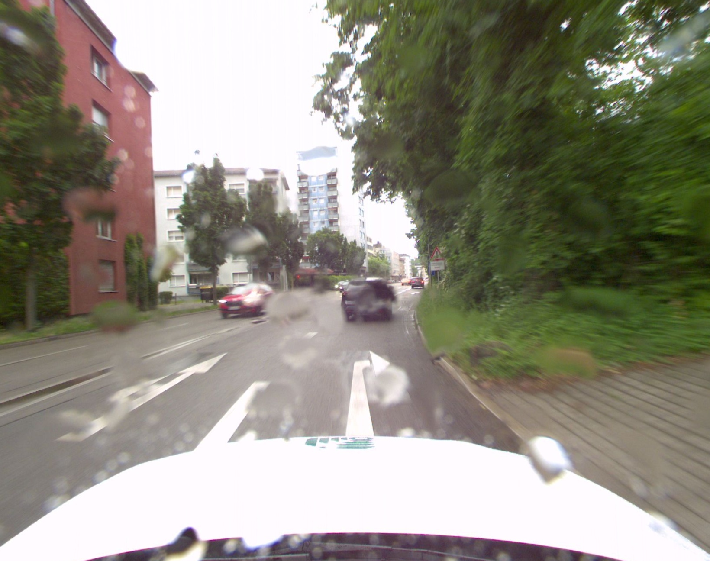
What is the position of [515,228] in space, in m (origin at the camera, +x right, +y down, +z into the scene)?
(3.17, -1.03, 8.57)

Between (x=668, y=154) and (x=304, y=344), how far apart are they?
740 centimetres

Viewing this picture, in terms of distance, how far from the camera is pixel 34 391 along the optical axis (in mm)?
6080

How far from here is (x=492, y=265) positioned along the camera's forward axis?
9.71 m

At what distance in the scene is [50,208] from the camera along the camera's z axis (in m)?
14.2

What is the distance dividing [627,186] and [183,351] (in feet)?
29.5

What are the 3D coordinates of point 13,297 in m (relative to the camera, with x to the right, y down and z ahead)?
(-12.98, 0.63, 15.21)

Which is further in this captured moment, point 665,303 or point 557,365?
point 665,303

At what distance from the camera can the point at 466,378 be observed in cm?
626

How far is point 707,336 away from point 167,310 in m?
25.7

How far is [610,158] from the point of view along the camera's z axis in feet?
22.2

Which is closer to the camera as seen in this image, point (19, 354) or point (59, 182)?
point (19, 354)

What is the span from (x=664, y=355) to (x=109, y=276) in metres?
24.1

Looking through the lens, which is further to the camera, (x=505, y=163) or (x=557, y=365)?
(x=505, y=163)

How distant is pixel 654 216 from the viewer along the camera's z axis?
19.4 ft

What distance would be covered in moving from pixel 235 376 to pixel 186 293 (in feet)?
159

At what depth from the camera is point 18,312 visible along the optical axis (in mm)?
15629

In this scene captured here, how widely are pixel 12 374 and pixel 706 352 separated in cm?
1082

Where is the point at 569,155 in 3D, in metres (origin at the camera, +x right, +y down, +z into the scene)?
(3.49, -2.03, 7.09)

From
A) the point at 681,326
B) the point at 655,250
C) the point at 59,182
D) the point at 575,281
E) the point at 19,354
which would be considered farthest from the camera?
the point at 59,182

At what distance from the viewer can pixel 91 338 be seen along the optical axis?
13.1 meters

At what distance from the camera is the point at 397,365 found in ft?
24.1

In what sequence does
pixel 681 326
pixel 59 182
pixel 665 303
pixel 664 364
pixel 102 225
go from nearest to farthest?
pixel 664 364
pixel 681 326
pixel 665 303
pixel 59 182
pixel 102 225
